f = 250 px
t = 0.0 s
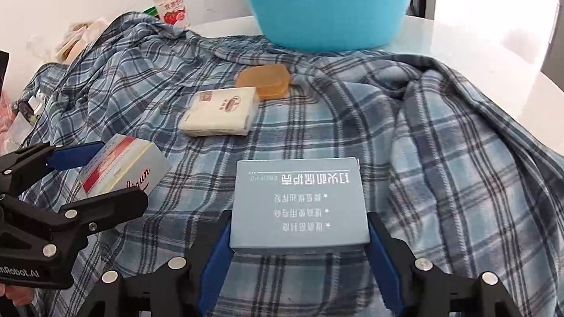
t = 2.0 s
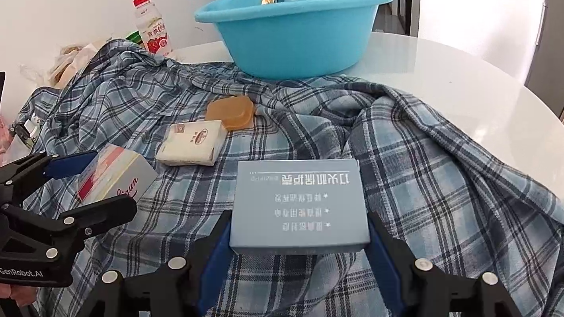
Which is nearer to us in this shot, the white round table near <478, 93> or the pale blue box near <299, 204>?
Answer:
The pale blue box.
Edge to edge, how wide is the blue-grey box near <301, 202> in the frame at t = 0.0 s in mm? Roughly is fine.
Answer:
Around 61 mm.
